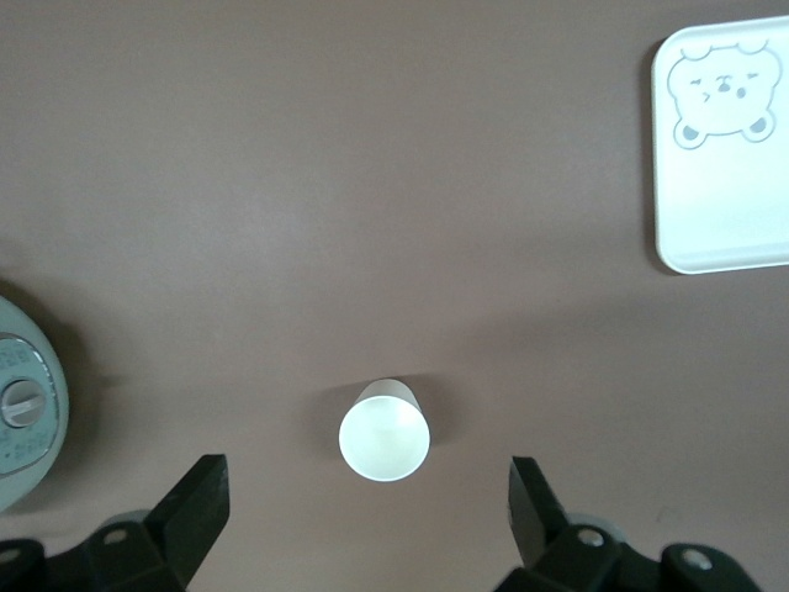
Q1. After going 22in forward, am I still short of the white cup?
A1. No

